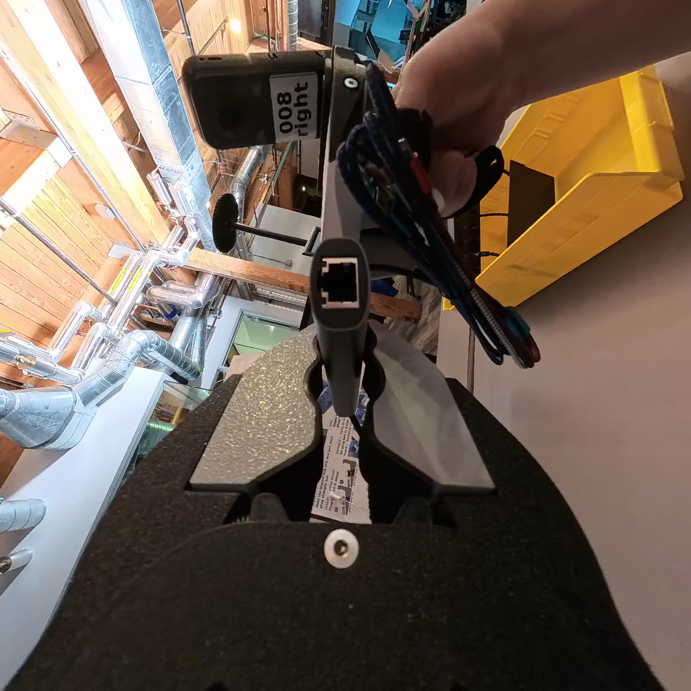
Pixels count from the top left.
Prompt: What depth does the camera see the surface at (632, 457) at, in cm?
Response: 25.8 centimeters.

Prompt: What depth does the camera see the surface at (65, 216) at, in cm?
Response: 252.8 centimeters.

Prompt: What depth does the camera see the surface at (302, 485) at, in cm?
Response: 7.3 centimeters.

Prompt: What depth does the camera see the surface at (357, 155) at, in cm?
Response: 9.6 centimeters.

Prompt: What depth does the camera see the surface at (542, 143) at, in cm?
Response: 41.7 centimeters.

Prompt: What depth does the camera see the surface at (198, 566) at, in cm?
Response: 4.7 centimeters.

